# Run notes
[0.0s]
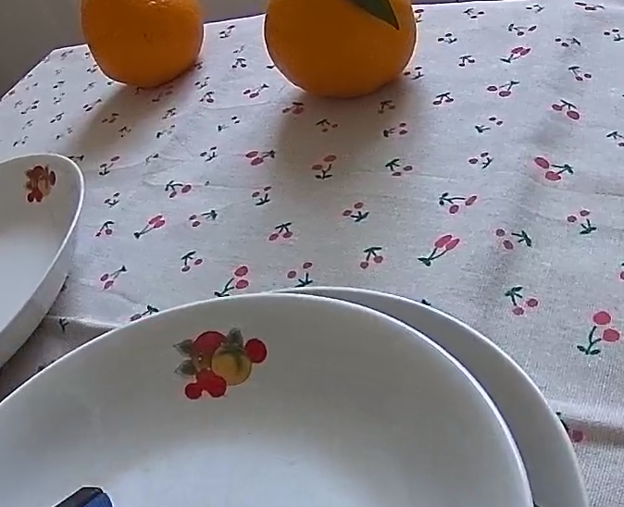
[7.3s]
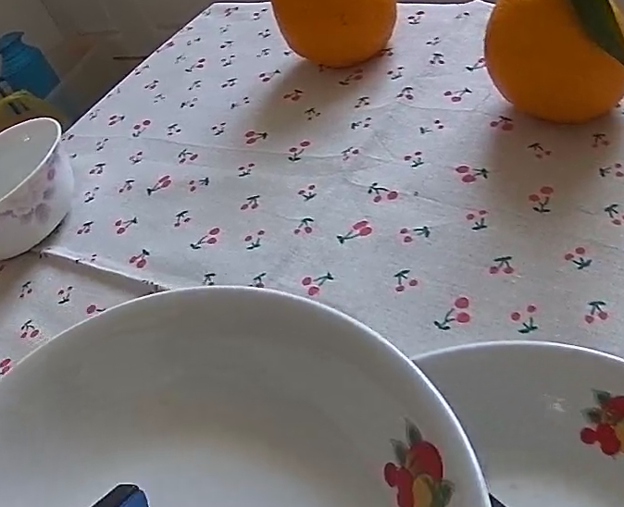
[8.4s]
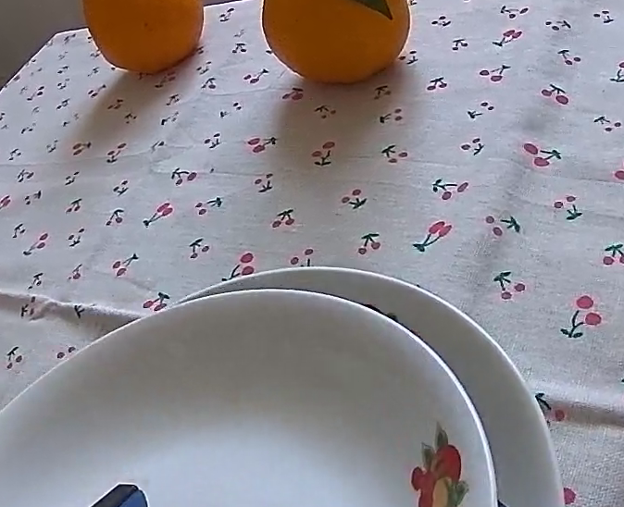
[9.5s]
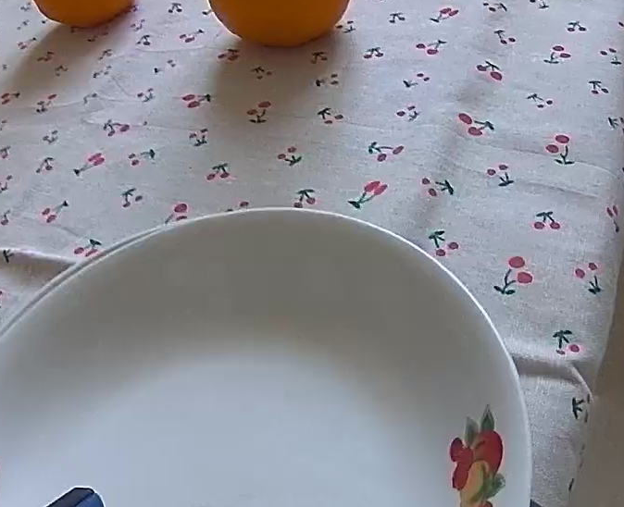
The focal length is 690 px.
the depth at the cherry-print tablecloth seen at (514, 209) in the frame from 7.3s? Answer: The cherry-print tablecloth seen at (514, 209) in the frame from 7.3s has a depth from the camera of 31.8 cm.
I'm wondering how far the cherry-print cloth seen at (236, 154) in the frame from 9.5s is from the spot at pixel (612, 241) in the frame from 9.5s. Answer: As the crow flies, the spot at pixel (612, 241) in the frame from 9.5s to the cherry-print cloth seen at (236, 154) in the frame from 9.5s is 17.7 cm.
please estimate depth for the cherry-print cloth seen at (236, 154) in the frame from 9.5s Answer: The camera is separated from the cherry-print cloth seen at (236, 154) in the frame from 9.5s by 33.0 cm.
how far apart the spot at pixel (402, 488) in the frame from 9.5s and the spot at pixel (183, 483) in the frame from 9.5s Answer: Measured in 3D, the distance from the spot at pixel (402, 488) in the frame from 9.5s to the spot at pixel (183, 483) in the frame from 9.5s is 6.4 cm.
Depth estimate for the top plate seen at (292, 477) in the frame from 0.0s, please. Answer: The camera is separated from the top plate seen at (292, 477) in the frame from 0.0s by 16.9 cm.
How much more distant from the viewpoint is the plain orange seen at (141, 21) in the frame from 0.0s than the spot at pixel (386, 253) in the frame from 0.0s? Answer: The front-to-back separation from the spot at pixel (386, 253) in the frame from 0.0s back to the plain orange seen at (141, 21) in the frame from 0.0s is 15.2 cm.
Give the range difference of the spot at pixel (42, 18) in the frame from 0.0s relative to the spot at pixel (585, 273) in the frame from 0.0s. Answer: The difference in camera distance, the spot at pixel (42, 18) in the frame from 0.0s minus the spot at pixel (585, 273) in the frame from 0.0s, is 122.0 cm.
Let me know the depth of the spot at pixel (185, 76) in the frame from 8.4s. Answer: The spot at pixel (185, 76) in the frame from 8.4s has a depth from the camera of 46.3 cm.
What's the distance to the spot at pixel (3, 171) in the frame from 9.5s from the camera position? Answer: Looking through the camera, the spot at pixel (3, 171) in the frame from 9.5s is about 36.8 cm away.
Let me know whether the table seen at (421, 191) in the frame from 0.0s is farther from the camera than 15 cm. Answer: yep
